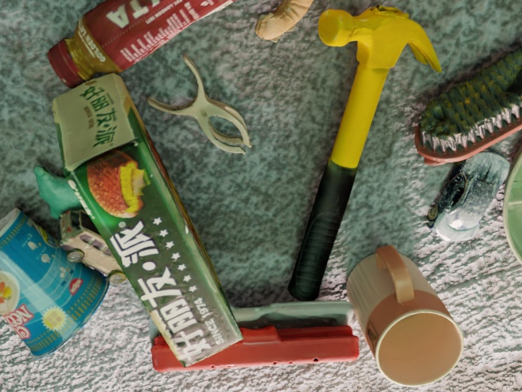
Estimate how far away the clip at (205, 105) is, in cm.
64.6
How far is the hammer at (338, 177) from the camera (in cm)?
66.1
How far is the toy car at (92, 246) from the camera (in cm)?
65.6
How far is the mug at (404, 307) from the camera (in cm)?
69.3
